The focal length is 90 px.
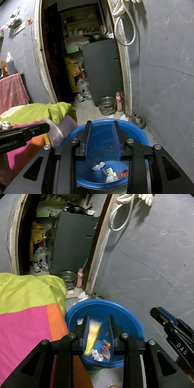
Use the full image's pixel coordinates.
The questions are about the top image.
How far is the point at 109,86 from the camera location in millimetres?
1170

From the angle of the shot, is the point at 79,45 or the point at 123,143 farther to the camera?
the point at 79,45

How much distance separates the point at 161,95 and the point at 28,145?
0.672 metres

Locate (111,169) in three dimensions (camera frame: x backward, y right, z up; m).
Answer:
(-0.349, 0.069, -0.361)

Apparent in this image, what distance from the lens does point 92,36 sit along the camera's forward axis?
42.36 inches

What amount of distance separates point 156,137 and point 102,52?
3.424ft

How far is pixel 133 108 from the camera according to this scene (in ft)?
2.937

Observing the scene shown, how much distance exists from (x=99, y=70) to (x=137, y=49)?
0.537 m

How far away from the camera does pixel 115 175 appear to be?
1.014 feet

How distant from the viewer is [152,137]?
25.07 inches

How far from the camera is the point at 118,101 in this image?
40.51 inches

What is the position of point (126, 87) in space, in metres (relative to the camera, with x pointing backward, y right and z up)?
(-0.823, 0.274, 0.091)

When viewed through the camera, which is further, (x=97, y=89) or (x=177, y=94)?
(x=97, y=89)

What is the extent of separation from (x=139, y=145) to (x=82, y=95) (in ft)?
5.141

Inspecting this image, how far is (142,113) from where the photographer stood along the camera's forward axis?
834 mm

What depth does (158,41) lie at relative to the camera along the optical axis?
0.362 metres

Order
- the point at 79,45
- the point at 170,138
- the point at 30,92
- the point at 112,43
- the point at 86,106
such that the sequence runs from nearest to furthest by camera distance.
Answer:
the point at 170,138, the point at 30,92, the point at 112,43, the point at 86,106, the point at 79,45
